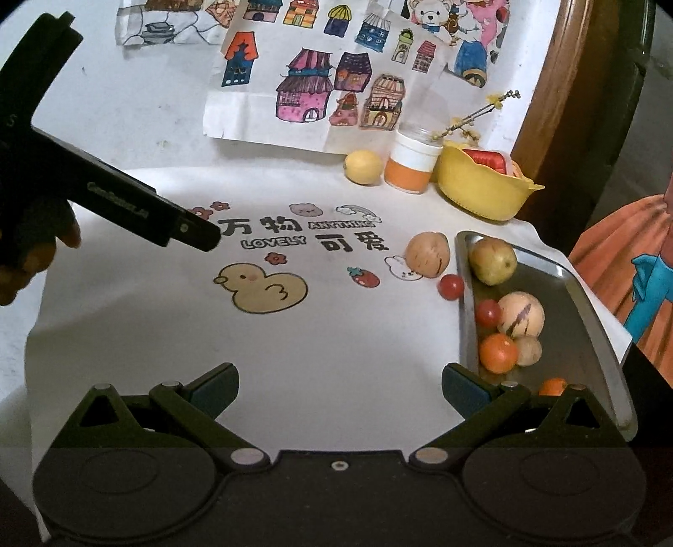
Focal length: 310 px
Q: how far is it the potato at (428, 255) to the lemon at (363, 167)
Reply in plain English.
A: The 3D distance between the potato at (428, 255) and the lemon at (363, 167) comes to 21.9 centimetres.
Q: distance camera the spot at (103, 340)
Reply in plain English.
A: The spot at (103, 340) has a depth from the camera of 15.6 centimetres.
Q: Distance between the metal tray at (589, 337) and the spot at (103, 340) please
Reply in plain English.
A: A string stretched from the metal tray at (589, 337) to the spot at (103, 340) would measure 46.1 centimetres.
Q: How far does the metal tray at (589, 337) lie from the point of view of this shot? Reply in plain English.
A: The camera depth at the metal tray at (589, 337) is 28.0 centimetres.
Q: How far is it from the spot at (283, 288) over to the spot at (557, 515)? Reply in plain English.
A: The distance separating the spot at (283, 288) and the spot at (557, 515) is roughly 22.5 centimetres.
Q: Does the potato at (428, 255) or the lemon at (363, 167) sit farther from the camera? Reply in plain English.
A: Depth comparison of the potato at (428, 255) and the lemon at (363, 167): the farther is the lemon.
Q: Estimate the true distance between the spot at (299, 110) and the spot at (156, 62). Reply in plain English.
A: Measured point to point, the spot at (299, 110) and the spot at (156, 62) are 21.2 centimetres apart.
